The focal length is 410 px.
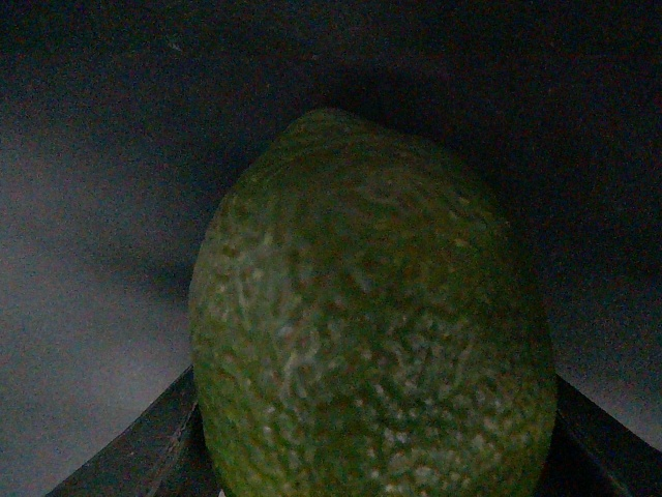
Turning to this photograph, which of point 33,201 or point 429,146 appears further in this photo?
point 33,201

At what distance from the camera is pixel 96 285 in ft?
0.347

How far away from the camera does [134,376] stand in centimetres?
11.1

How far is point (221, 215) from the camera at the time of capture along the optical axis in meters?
0.064

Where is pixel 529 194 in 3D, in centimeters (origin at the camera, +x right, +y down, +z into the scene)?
(5.1, -1.5, 10.6)

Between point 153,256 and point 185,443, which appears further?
point 153,256

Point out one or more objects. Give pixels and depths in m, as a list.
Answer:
- dark green avocado (371, 332): 0.053 m

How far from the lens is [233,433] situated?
0.058 m

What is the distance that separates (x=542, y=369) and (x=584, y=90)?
3.01 inches

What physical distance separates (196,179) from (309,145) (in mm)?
49

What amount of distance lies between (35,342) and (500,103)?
136 millimetres

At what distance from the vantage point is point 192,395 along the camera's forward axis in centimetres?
7.4

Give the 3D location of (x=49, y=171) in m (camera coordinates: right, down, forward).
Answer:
(-0.071, -0.021, 0.103)

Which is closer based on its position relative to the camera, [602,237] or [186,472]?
[186,472]

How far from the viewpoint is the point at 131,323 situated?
0.108 meters

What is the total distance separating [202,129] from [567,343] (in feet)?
0.365

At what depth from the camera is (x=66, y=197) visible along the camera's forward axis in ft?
0.341

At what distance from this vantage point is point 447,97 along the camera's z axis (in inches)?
4.07
